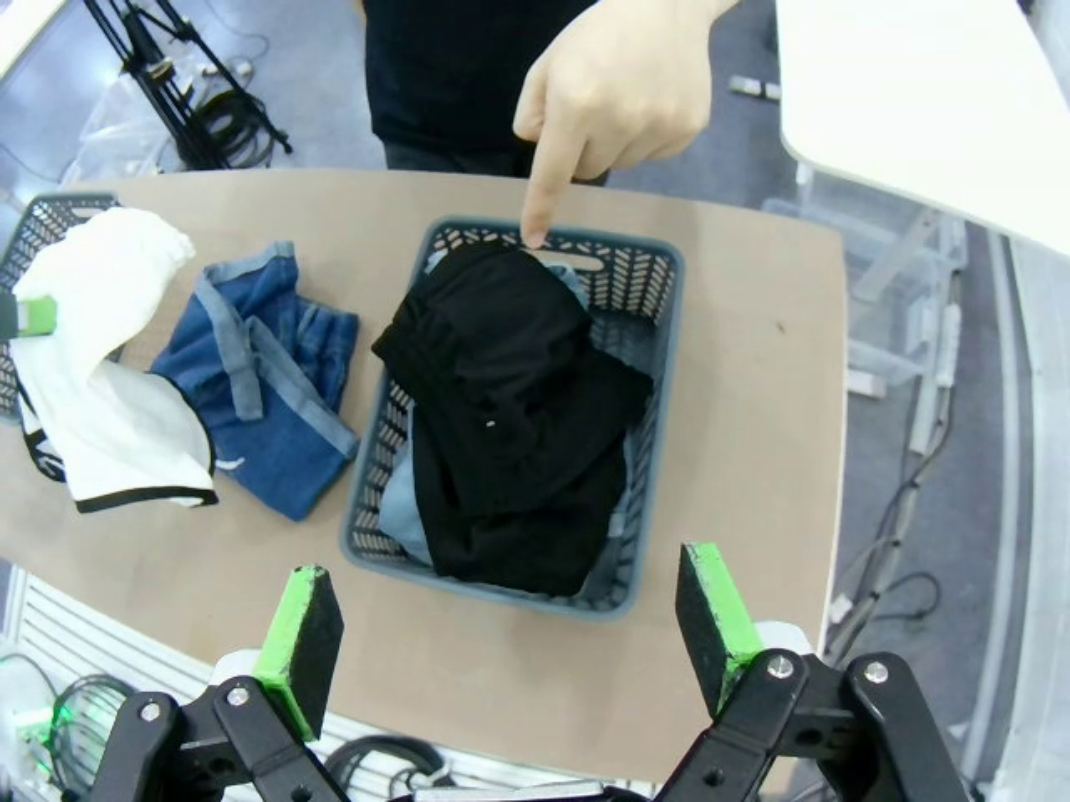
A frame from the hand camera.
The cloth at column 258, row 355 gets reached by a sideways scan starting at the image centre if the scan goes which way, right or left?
Left.
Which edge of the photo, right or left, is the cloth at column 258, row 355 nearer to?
Left.
